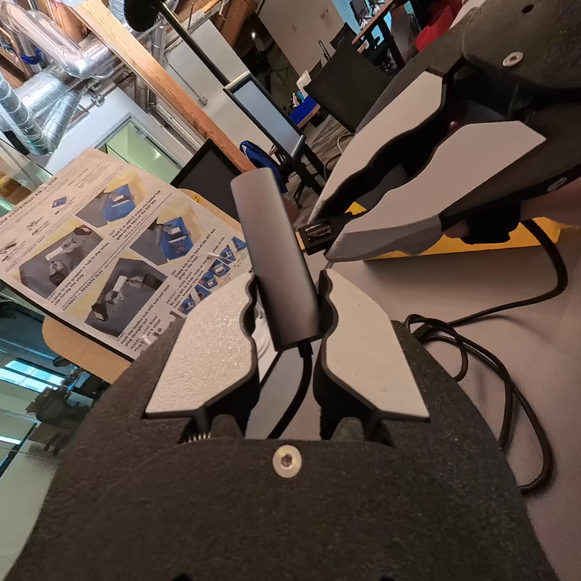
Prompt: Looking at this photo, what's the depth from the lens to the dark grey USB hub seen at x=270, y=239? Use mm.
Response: Roughly 133mm from the viewpoint.

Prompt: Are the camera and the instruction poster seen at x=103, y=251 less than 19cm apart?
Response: No

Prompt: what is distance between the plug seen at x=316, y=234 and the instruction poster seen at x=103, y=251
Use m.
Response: Roughly 0.423m.

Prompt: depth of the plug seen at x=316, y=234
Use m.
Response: That's 0.134m.

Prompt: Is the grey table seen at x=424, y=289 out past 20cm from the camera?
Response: Yes

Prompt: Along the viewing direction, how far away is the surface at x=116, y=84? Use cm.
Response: About 327.8cm.

